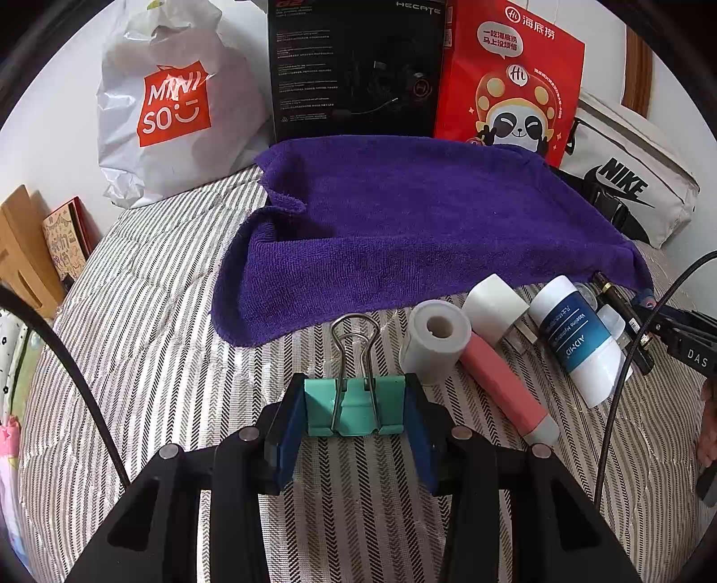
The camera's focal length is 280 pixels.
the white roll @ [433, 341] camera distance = 11.0 cm
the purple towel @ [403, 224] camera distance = 20.2 cm
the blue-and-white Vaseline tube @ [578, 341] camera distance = 11.1 cm
